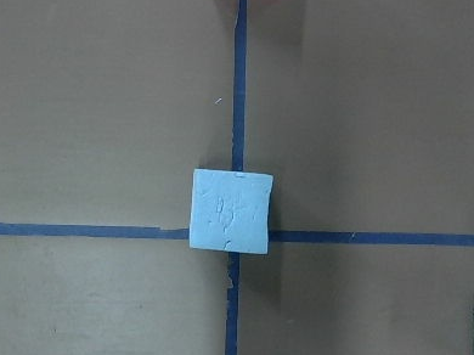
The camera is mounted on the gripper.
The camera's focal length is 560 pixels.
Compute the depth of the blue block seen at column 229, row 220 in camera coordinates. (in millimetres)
419 mm
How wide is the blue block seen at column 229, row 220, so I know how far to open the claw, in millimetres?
56 mm
